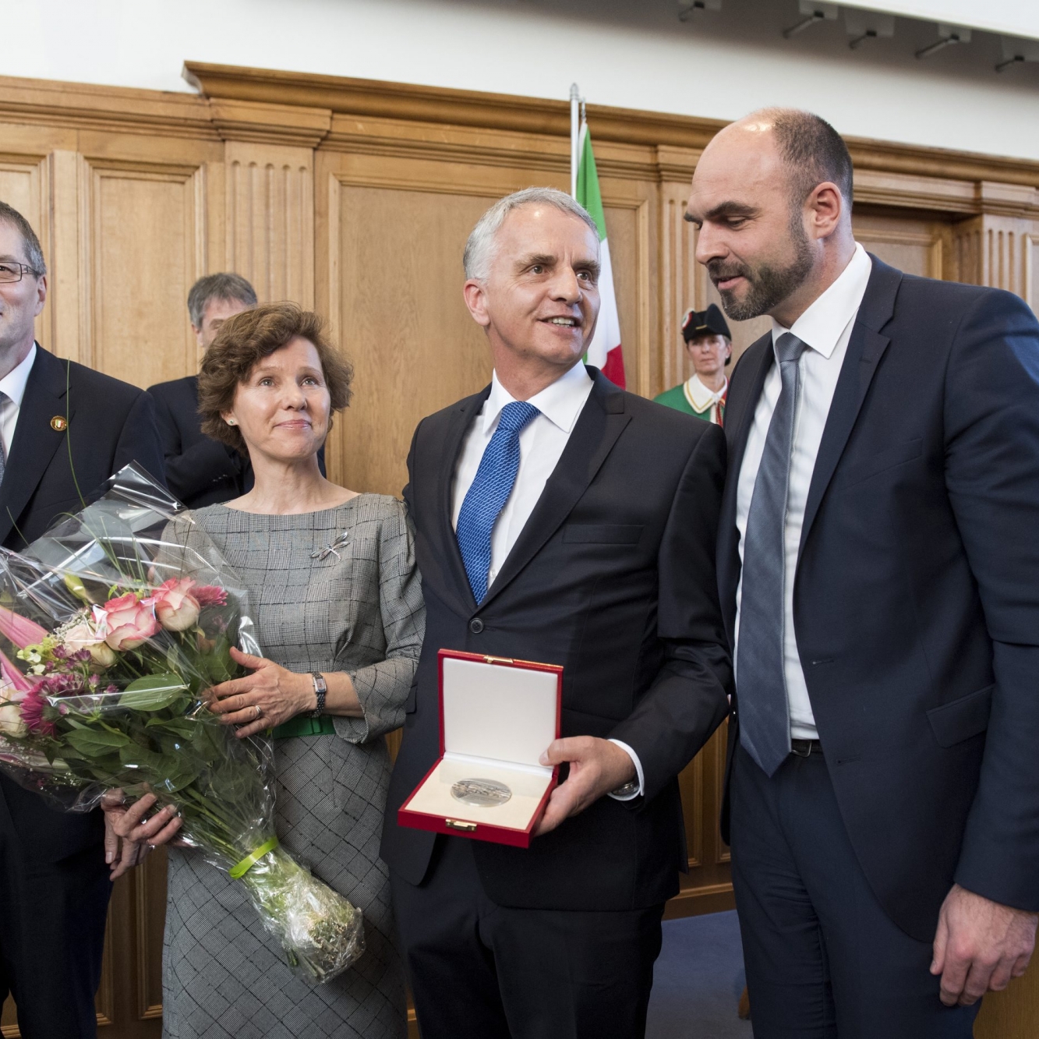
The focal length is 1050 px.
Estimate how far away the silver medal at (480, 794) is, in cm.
148.8
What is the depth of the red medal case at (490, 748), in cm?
149.8
